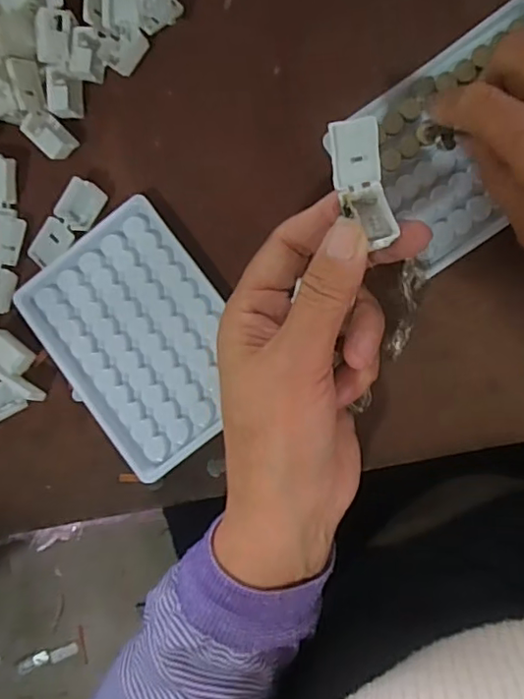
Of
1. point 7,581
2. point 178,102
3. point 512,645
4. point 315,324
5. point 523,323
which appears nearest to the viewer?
point 315,324

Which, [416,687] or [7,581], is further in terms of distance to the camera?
[7,581]

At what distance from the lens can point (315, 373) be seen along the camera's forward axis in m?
0.223

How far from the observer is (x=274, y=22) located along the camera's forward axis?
30.8 cm

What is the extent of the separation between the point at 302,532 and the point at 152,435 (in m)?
0.117

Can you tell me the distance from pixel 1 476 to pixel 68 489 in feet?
0.133

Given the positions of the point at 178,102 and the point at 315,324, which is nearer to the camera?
the point at 315,324

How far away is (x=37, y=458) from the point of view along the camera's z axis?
0.343 metres

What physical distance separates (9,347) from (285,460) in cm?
18.6

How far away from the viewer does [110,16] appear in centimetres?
31.1

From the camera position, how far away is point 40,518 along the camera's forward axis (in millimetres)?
341

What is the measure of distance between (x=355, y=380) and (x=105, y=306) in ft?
0.494

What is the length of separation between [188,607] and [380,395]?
13.8cm

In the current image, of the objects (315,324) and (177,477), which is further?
(177,477)

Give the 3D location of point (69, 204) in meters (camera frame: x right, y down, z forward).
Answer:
(-0.109, -0.083, 0.326)

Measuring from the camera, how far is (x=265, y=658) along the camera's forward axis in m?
0.262

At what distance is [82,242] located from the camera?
1.065 feet

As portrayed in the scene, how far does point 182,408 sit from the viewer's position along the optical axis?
1.045 feet

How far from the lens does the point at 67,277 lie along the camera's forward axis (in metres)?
0.328

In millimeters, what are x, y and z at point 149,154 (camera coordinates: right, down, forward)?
(-64, -112, 324)

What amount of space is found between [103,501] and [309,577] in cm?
13.8

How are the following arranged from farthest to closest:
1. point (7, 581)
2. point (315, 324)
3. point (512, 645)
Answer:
point (7, 581) > point (512, 645) > point (315, 324)

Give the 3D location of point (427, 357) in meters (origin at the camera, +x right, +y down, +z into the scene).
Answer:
(0.088, 0.004, 0.301)
